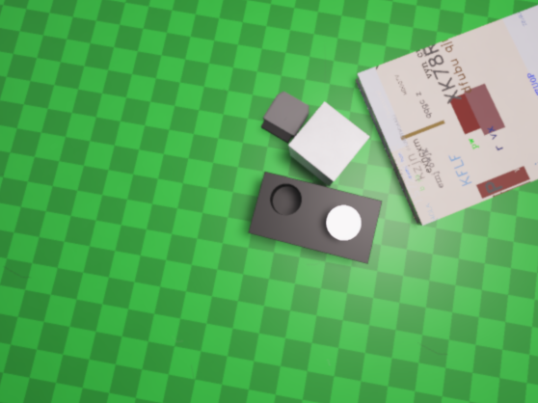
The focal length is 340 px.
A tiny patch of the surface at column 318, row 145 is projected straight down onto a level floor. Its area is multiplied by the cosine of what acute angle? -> 0 deg
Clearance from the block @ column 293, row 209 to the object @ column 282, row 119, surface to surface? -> 0.034 m
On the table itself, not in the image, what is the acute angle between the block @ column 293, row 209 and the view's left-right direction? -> 15 deg
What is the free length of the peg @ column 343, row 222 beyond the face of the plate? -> 0.012 m
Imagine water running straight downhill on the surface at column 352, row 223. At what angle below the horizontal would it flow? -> 0 deg
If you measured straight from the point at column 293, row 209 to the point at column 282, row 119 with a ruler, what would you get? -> 0.083 m
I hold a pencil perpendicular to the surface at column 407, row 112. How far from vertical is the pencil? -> 0 deg
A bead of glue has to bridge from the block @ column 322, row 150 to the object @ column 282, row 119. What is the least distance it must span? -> 0.007 m
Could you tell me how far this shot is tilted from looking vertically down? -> 6 deg
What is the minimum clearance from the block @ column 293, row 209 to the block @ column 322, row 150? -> 0.005 m
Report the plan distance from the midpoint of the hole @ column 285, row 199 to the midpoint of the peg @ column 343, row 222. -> 0.048 m
